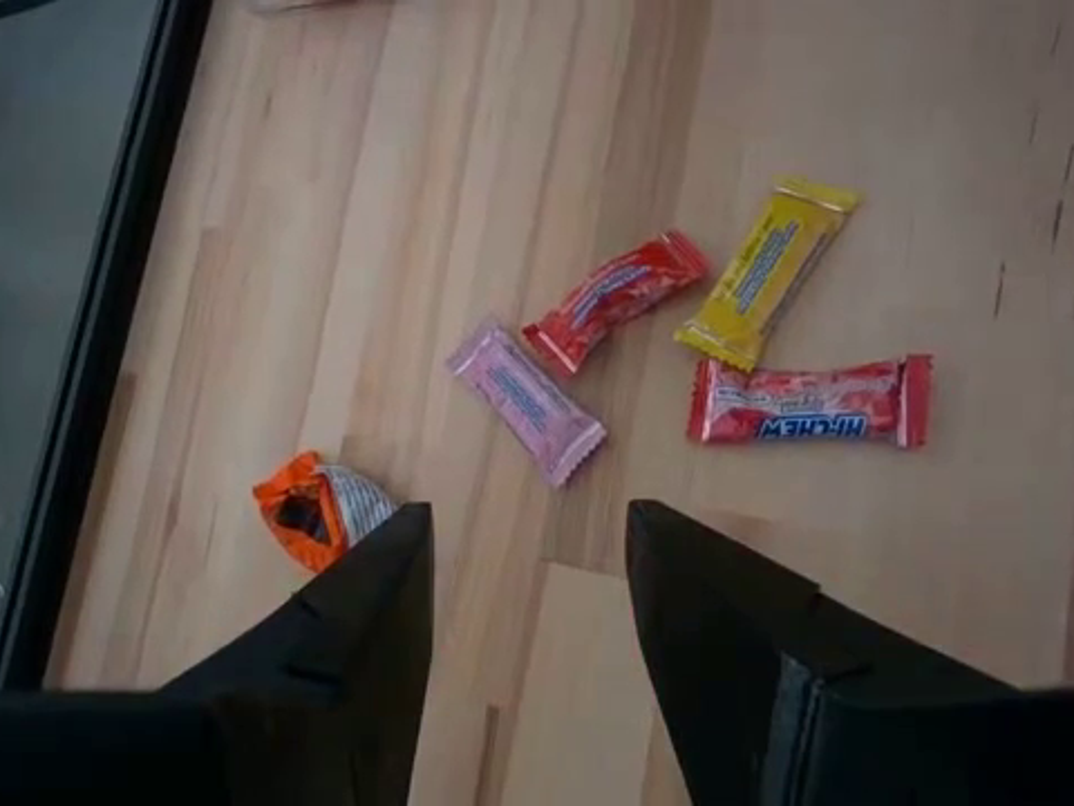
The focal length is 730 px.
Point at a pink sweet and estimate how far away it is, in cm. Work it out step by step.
Position in the image: (522, 401)
Edges: (505, 420), (550, 377)
Apparent size = √((550 - 505)² + (420 - 377)²) = 62 px
Real size ≈ 2.2 cm
Depth = focal length × real size / apparent size = 730 × 2.2 / 62 = 25.9 cm
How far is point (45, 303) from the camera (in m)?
1.950
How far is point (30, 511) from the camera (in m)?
0.358
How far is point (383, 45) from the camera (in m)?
0.326
